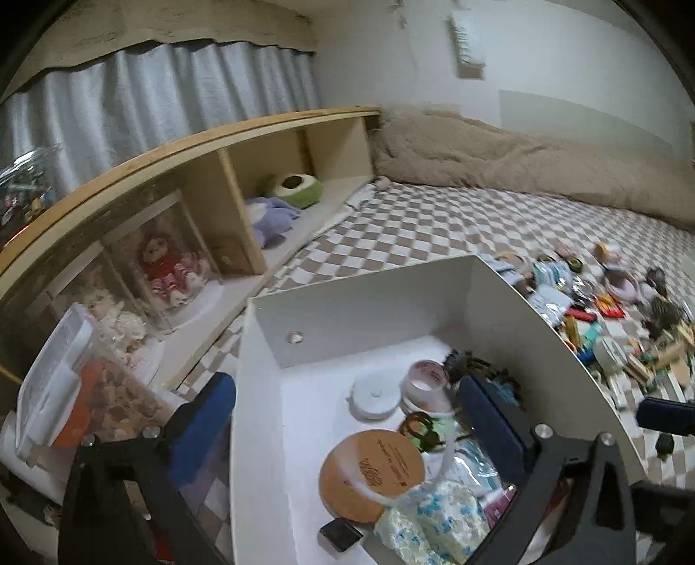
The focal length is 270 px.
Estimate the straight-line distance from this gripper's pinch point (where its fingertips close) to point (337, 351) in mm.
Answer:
205

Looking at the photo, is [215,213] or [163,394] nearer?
[163,394]

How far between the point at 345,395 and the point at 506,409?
0.774 feet

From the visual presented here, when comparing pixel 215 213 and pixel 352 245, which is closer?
pixel 215 213

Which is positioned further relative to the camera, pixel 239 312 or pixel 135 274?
pixel 239 312

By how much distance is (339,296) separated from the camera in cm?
28.6

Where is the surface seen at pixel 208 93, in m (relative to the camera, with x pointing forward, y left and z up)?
(0.558, 0.419, 0.630)

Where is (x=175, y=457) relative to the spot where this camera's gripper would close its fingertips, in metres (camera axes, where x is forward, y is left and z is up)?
(-0.073, 0.051, -0.013)

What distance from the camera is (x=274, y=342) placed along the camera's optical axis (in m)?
0.305

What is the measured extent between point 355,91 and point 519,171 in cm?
84.7

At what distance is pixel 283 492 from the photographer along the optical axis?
0.642 ft

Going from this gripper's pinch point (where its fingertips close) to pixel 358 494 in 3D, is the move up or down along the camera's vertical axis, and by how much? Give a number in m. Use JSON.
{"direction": "down", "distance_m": 0.137}

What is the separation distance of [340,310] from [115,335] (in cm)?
33.7

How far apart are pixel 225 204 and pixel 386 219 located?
1.349ft

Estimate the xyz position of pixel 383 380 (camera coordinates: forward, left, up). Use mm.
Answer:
(285, -44, -90)

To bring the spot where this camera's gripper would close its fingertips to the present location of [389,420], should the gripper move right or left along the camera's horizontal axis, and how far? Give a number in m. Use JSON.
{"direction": "right", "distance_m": 0.047}

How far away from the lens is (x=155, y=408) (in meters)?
0.168

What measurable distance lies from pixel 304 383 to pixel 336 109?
756mm

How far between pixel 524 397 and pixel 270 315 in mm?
290

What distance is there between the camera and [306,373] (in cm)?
32.4

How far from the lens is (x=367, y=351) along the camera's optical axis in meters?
0.341

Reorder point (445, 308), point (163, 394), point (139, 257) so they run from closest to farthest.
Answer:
point (163, 394)
point (445, 308)
point (139, 257)

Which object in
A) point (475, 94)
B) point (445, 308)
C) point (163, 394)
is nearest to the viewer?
point (163, 394)

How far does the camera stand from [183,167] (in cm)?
37.1

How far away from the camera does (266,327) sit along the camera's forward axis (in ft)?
0.953

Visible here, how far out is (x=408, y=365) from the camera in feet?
1.032

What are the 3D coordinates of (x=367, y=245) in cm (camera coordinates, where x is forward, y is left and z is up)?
(57.4, -5.1, 11.5)
